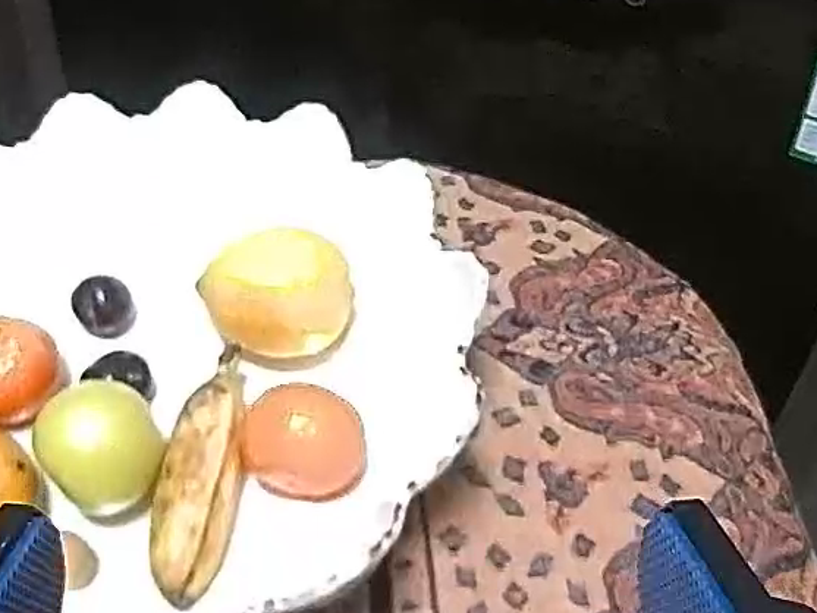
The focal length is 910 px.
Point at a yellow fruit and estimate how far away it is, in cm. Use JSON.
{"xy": [275, 294], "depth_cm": 35.1}
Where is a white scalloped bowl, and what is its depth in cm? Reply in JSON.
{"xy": [6, 228], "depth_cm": 40.8}
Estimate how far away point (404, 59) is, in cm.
52.6
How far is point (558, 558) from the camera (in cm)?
31.7
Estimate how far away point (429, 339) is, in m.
0.34
